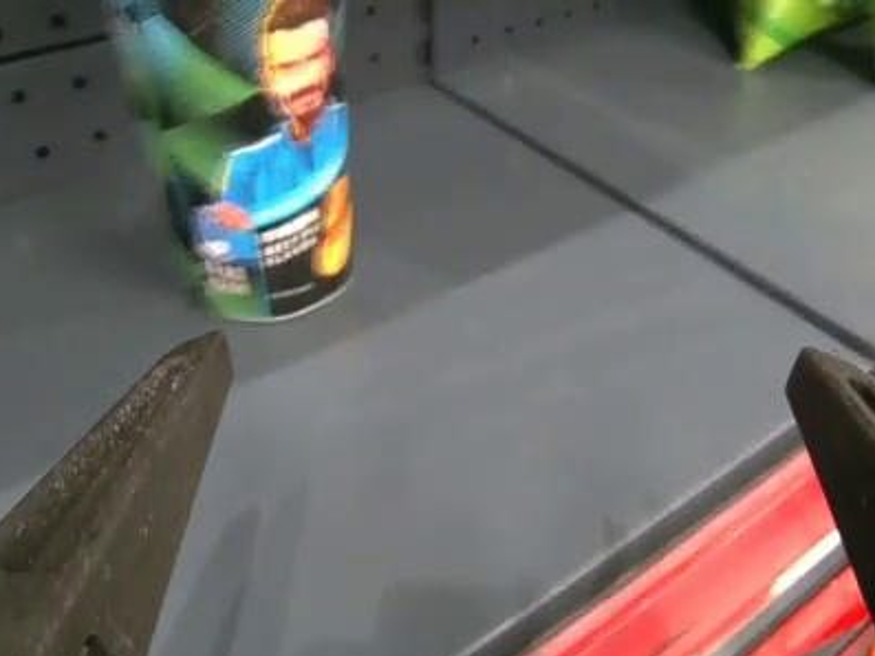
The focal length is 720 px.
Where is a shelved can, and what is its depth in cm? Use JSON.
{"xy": [234, 89], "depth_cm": 21.4}
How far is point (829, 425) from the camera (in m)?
0.112
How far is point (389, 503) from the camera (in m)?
0.208
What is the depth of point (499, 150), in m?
0.354
